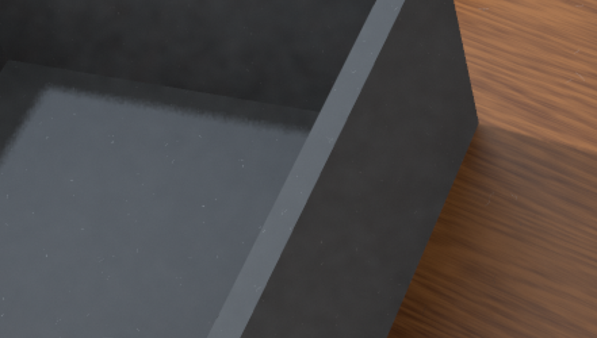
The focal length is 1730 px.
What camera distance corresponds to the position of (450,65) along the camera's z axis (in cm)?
74.2

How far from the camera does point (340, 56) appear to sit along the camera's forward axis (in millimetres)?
774

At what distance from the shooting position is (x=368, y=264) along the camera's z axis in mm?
692

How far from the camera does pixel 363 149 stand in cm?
66.6

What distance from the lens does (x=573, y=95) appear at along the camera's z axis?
0.790m

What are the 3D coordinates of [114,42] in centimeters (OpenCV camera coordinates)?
(-8.8, -6.1, 83.4)

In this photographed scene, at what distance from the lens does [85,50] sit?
849 millimetres

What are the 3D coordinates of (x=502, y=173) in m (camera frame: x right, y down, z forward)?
(0.091, 0.002, 0.769)

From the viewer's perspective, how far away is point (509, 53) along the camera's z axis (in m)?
0.815

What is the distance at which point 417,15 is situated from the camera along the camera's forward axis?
0.696m

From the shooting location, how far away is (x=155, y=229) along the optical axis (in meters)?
0.788
